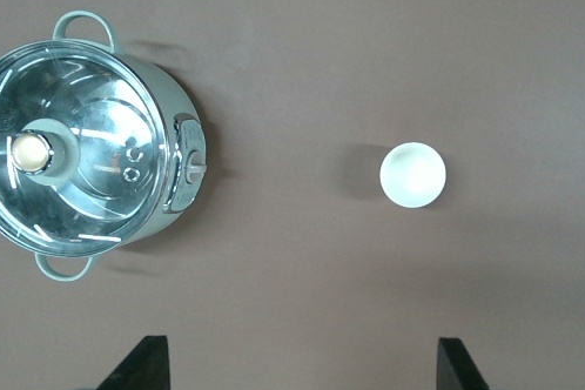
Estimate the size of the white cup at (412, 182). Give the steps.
Real size: about 7.8 cm
Edges: (412, 142), (412, 207)
Apparent size = 207 - 142 = 65 px
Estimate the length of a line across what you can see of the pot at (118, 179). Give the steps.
Real size: about 24.6 cm
Edges: (14, 51), (140, 237)
Apparent size = sqrt((140 - 14)^2 + (237 - 51)^2) = 225 px
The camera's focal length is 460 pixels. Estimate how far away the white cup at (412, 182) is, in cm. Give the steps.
Distance from the camera = focal length * real size / apparent size = 460 * 7.8 / 65 = 55.2 cm
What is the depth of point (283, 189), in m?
0.631
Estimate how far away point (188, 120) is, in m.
0.548
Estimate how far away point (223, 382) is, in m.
0.666
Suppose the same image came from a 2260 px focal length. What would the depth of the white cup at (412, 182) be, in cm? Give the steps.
Distance from the camera = focal length * real size / apparent size = 2260 * 7.8 / 65 = 271.2 cm
